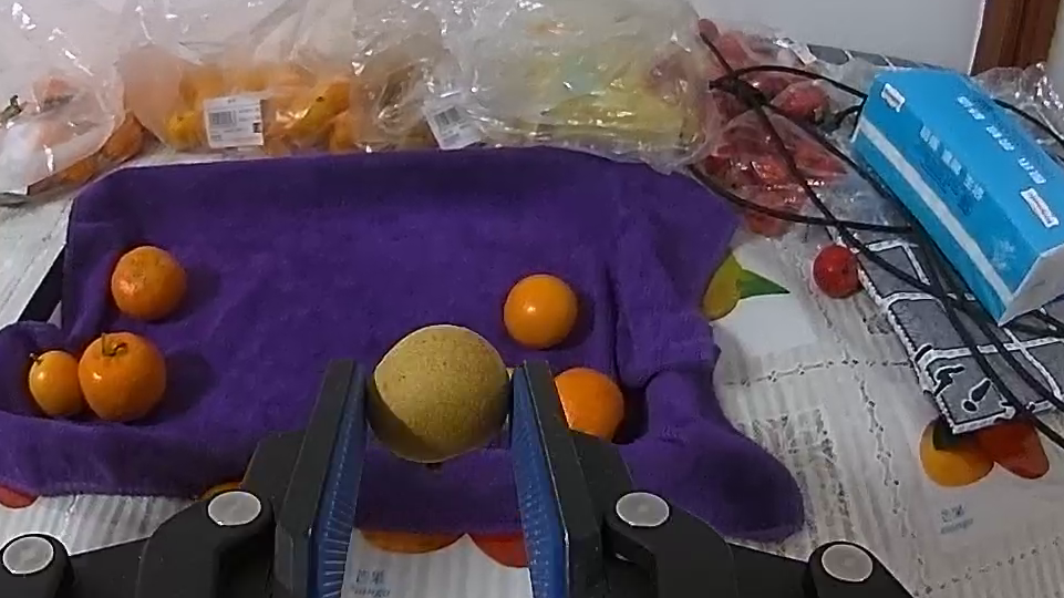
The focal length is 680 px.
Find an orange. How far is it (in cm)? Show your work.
Pixel: (538, 305)
Edges: (527, 345), (553, 276)
Span in the image = √((553 − 527)² + (345 − 276)²) = 74 px
Physical span ≈ 3.4 cm
Depth = focal length × physical span ÷ span in the image = 680 × 3.4 ÷ 74 = 31.2 cm
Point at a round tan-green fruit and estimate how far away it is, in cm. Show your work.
Pixel: (440, 384)
Edges: (437, 325), (437, 462)
Span in the image = 462 − 325 = 137 px
Physical span ≈ 2.4 cm
Depth = focal length × physical span ÷ span in the image = 680 × 2.4 ÷ 137 = 11.9 cm
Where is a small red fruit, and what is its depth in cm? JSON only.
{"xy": [834, 270], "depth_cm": 31.4}
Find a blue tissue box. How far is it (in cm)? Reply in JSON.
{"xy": [1012, 219], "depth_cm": 24.8}
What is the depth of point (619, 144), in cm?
35.6
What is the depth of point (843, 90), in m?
0.41
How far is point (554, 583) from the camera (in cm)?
7.2
